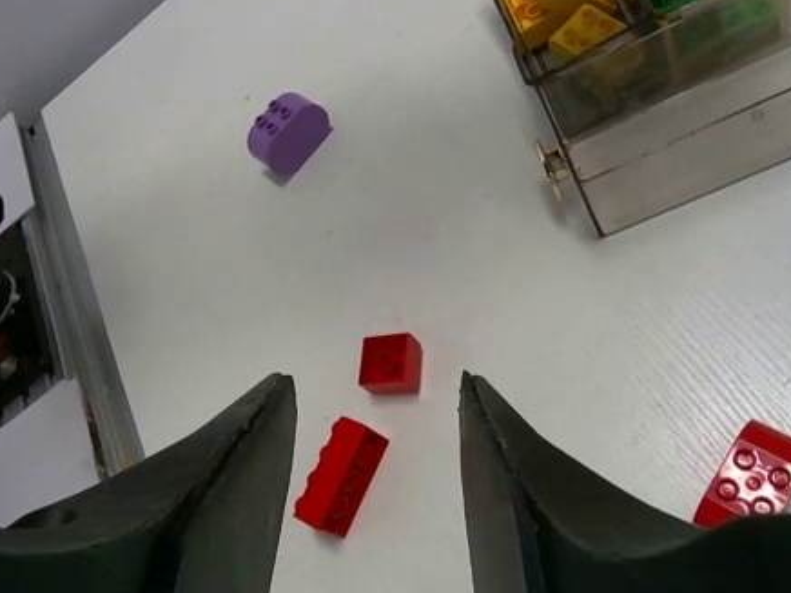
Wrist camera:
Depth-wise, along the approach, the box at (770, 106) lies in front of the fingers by 27.8 cm.
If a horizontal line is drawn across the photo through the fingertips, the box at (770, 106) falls above it.
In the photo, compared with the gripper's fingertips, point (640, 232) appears higher.
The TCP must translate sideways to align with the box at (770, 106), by 21.9 cm right.
